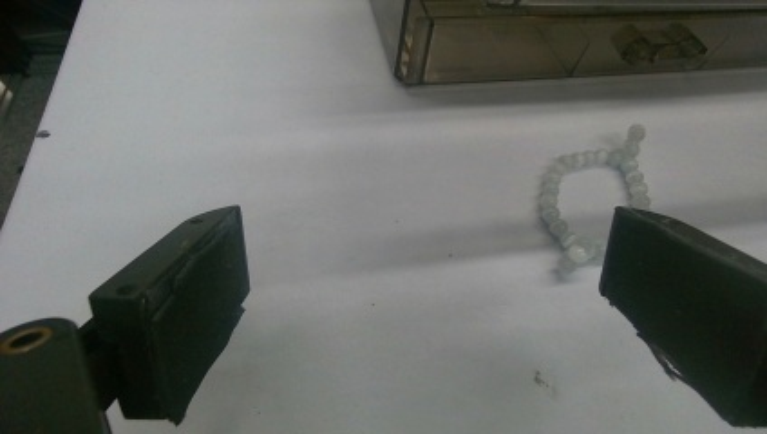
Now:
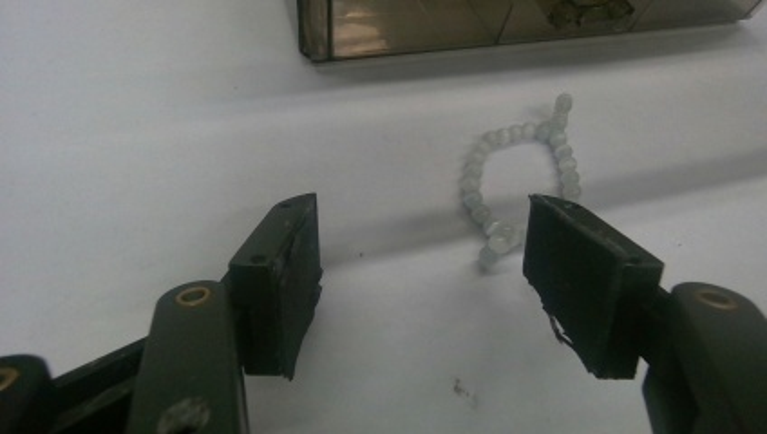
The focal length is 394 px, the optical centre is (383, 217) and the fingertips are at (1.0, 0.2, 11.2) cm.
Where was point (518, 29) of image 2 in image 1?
[591, 64]
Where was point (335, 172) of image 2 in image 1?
[425, 183]
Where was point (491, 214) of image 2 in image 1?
[568, 228]
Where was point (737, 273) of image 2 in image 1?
out of view
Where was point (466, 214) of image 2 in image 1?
[544, 228]
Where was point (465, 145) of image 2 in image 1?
[542, 166]
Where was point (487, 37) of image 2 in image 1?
[561, 69]
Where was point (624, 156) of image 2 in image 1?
[694, 185]
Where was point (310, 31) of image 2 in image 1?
[408, 58]
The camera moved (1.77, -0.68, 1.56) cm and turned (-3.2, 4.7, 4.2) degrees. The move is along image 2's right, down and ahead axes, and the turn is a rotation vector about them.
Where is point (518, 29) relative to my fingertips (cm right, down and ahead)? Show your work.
In image 1: (591, 64)
Lens distortion: small
With the camera's turn undone = (591, 64) rotated by (3.2, -4.7, -4.2) degrees = (544, 31)
Shift in x = 544 - 518 = 26 px
Pixels from centre = 544 - 383 = 161 px
Depth = (focal length · move right - pixels from centre · move ahead) / shift = (394 · 1.77 - 161 · 1.56) / 26 = (697.38 - 251.16) / 26 = 446.22 / 26 = 17.2 cm
Right of the camera = (x - centre x) · depth / focal length = (518 - 383) · 17.2 / 394 = 5.9 cm
Down from the camera = (y - centre y) · depth / focal length = (29 - 217) · 17.2 / 394 = -8.2 cm
Offset = (right, down, depth) - fingertips = (5.9, -8.2, 17.2) - (1.0, 0.2, 11.2) = (4.9, -8.4, 6.0) cm
Between the fingers? no
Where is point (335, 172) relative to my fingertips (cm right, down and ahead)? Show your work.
In image 1: (425, 183)
Lens distortion: small
With the camera's turn undone = (425, 183) rotated by (3.2, -4.7, -4.2) degrees = (389, 159)
Shift in x = 389 - 335 = 54 px
Pixels from centre = 389 - 383 = 6 px
Depth = (focal length · move right - pixels from centre · move ahead) / shift = (394 · 1.77 - 6 · 1.56) / 54 = (697.38 - 9.36) / 54 = 688.02 / 54 = 12.7 cm
Right of the camera = (x - centre x) · depth / focal length = (335 - 383) · 12.7 / 394 = -1.5 cm
Down from the camera = (y - centre y) · depth / focal length = (172 - 217) · 12.7 / 394 = -1.5 cm
Offset = (right, down, depth) - fingertips = (-1.5, -1.5, 12.7) - (1.0, 0.2, 11.2) = (-2.5, -1.7, 1.5) cm
Between the fingers? no
